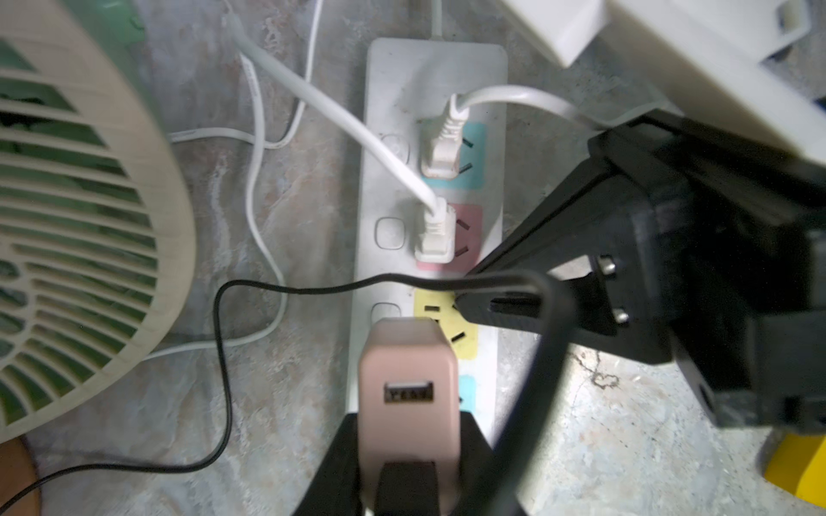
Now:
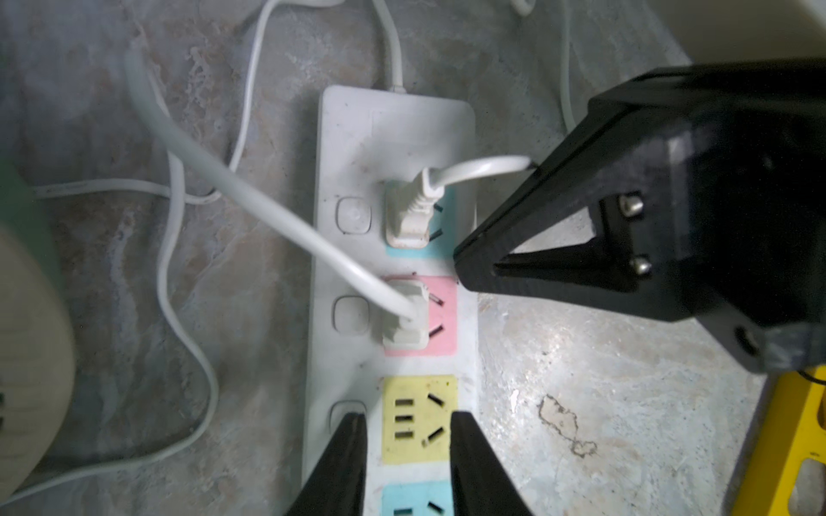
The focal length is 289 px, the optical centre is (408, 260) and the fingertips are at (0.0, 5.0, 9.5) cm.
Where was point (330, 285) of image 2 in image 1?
[373, 207]
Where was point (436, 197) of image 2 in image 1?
[462, 119]
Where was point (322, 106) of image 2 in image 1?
[369, 56]
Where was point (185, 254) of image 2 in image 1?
[262, 189]
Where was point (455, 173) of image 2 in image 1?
[480, 95]
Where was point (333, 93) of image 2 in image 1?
[379, 44]
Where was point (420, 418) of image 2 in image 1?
[445, 322]
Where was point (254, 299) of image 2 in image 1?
[314, 227]
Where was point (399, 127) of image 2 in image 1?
[436, 72]
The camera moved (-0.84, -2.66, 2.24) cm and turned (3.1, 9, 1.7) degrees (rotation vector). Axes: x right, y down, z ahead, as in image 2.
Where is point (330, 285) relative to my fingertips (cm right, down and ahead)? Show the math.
In image 1: (373, 207)
Lens distortion: small, but non-square pixels can throw off triangulation
Depth ≈ 12.9 cm
Right of the camera = (x - centre x) · depth / focal length = (330 - 408) · 12.9 / 289 = -3.5 cm
Down from the camera = (y - centre y) · depth / focal length = (285 - 260) · 12.9 / 289 = 1.1 cm
Offset = (right, down, depth) - fingertips = (-3.5, 1.1, 12.9) - (0.0, 5.0, 9.5) = (-3.5, -3.9, 3.4) cm
Is that point where the fingertips would close? no
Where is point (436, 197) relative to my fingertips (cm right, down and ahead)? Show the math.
In image 1: (462, 119)
Lens distortion: small, but non-square pixels can throw off triangulation
Depth ≈ 10.9 cm
Right of the camera ≈ 1.1 cm
Down from the camera ≈ -2.2 cm
Offset = (right, down, depth) - fingertips = (1.1, -2.2, 10.9) - (0.0, 5.0, 9.5) = (1.1, -7.2, 1.4) cm
Is that point where the fingertips would close? no
